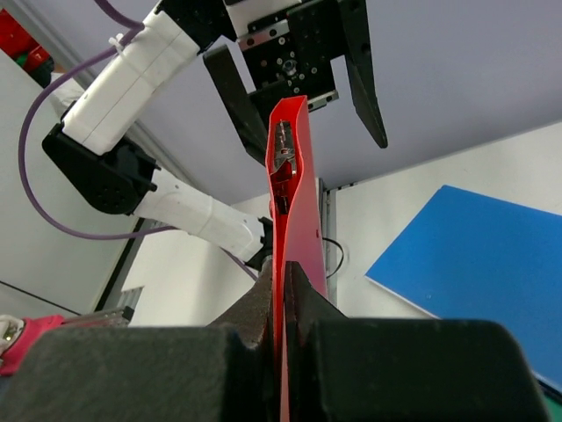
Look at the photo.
Give me the depth of the surface at (19, 221). [metres] Answer in JSON. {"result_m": 2.1}
the depth at the surface at (7, 131), in metres? Answer in JSON. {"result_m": 2.2}
Which of the surface at (332, 154) and the surface at (382, 305) is the camera farther from? Answer in JSON. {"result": "surface at (332, 154)"}
